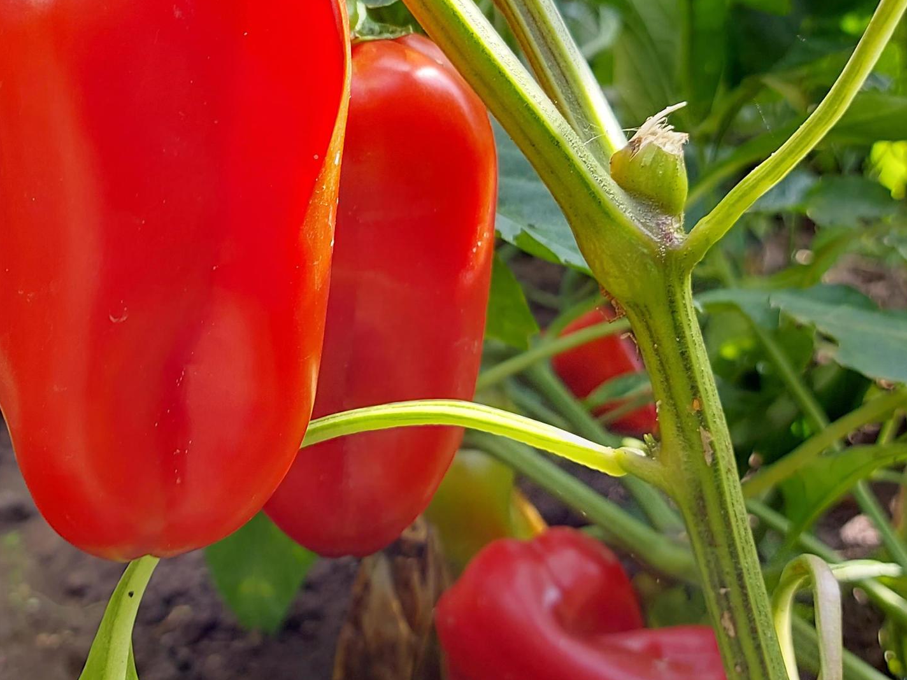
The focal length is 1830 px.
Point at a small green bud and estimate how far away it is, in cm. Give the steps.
Position in the image: (655, 164)
Endpoints: (650, 116), (665, 213)
Size in the image = √((665 − 650)² + (213 − 116)²) = 98 px
Actual size ≈ 1.6 cm
Depth = focal length × actual size ÷ size in the image = 1830 × 1.6 ÷ 98 = 29.9 cm
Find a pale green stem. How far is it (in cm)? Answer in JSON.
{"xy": [828, 102], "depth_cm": 29.4}
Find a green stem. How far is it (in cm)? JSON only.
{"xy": [734, 585], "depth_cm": 31.1}
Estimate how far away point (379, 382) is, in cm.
39.7
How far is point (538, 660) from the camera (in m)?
0.516
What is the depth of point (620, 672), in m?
0.511
